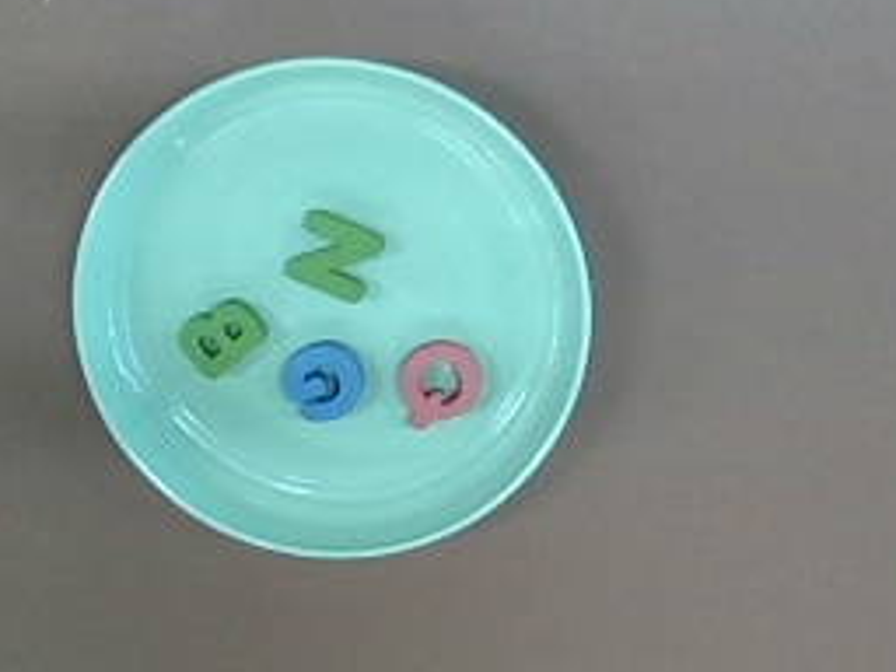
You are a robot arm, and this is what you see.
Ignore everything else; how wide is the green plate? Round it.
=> Approximately 8 inches.
